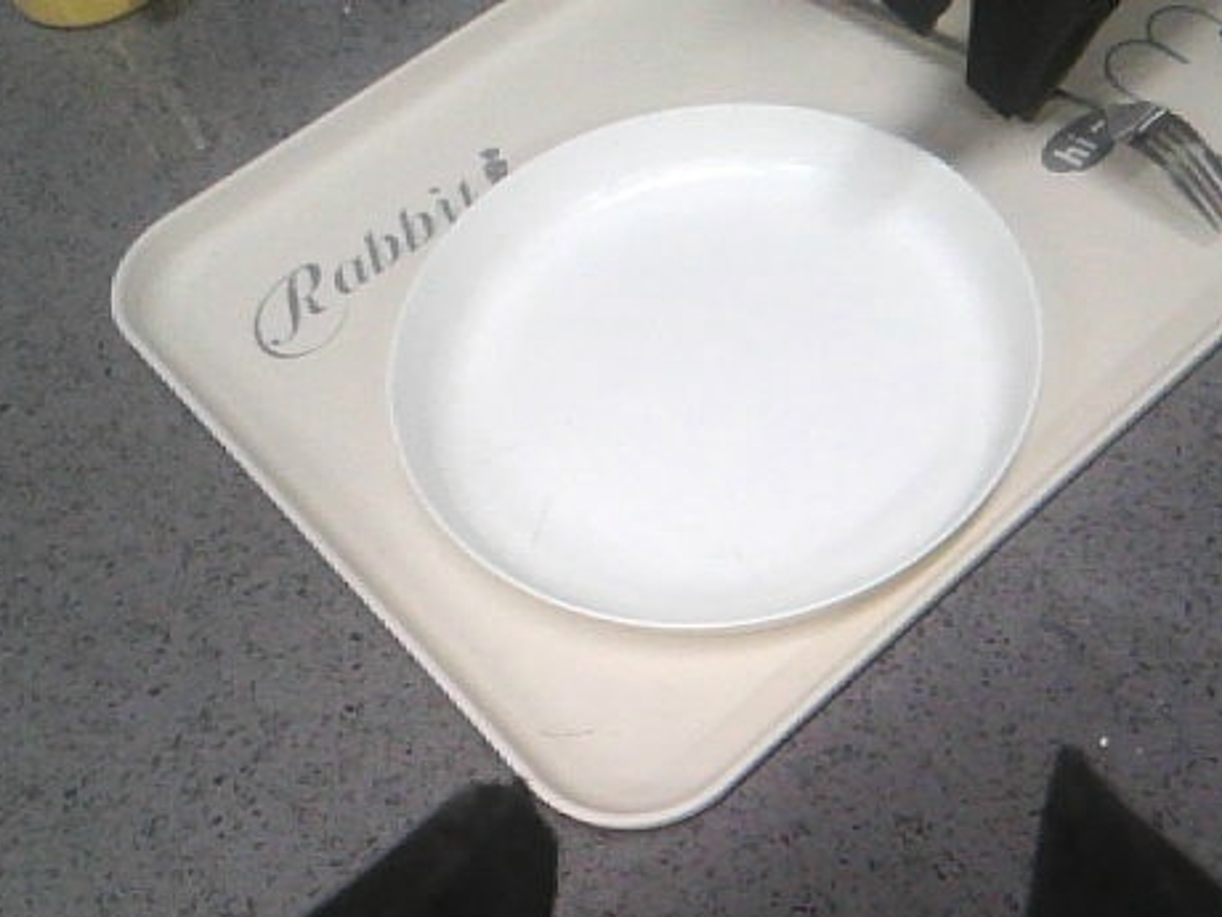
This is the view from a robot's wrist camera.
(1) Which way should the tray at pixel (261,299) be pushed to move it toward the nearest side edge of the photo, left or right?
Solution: left
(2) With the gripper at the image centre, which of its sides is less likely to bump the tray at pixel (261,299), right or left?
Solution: right
